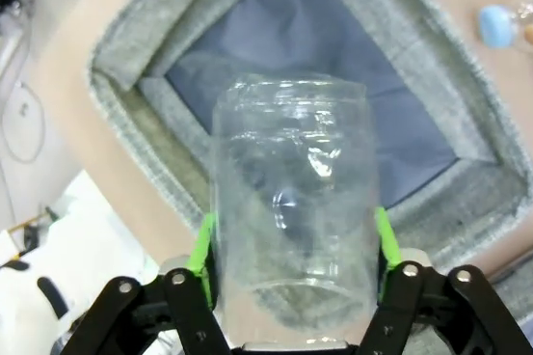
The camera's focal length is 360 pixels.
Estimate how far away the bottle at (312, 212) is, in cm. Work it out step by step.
Physical size: about 5.3 cm
Endpoints: (213, 210), (374, 214)
Size in the image = sqrt((374 - 213)^2 + (214 - 210)^2) = 161 px
Depth = focal length * physical size / size in the image = 360 * 5.3 / 161 = 11.9 cm
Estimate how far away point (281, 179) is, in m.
0.111
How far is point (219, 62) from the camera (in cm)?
29.3
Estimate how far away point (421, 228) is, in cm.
26.7
